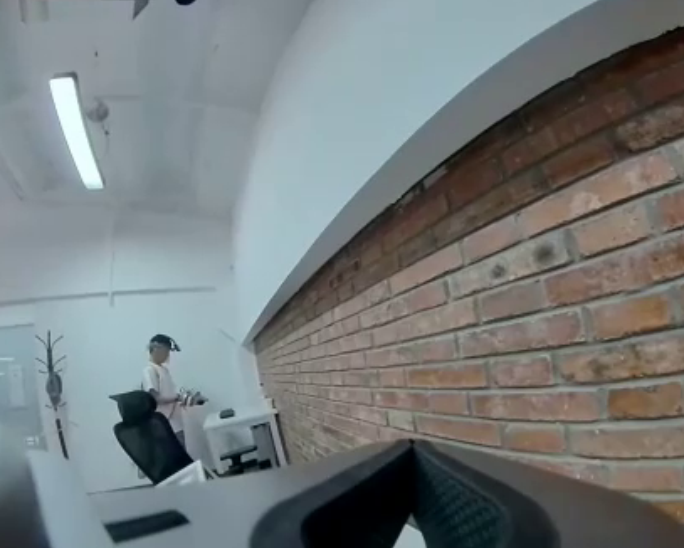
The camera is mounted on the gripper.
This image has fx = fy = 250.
Measure pixel (573, 244) to pixel (607, 179), straight line. Give it in cm.
10.8 cm
Looking at this photo, what's the depth of pixel (478, 103), in cm?
31.8 cm
What depth would a depth sensor at the camera report for pixel (607, 179), in cm?
22.4 cm
Checking: how far is pixel (573, 244) from my camera right now, in cm?
26.7 cm
Which object, pixel (547, 118) or pixel (397, 300), has more distance to the camera?
Pixel (397, 300)
How far does the camera sit from pixel (632, 404), in cm?
16.0 cm
